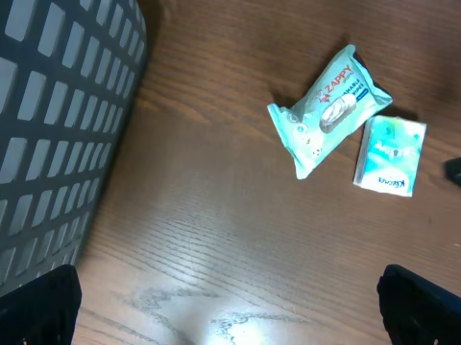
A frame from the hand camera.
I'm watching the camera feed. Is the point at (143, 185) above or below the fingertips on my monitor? above
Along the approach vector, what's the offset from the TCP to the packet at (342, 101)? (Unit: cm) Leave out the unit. 22.8
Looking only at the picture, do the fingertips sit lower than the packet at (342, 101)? yes
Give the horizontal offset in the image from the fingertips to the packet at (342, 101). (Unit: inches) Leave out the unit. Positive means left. -4.4
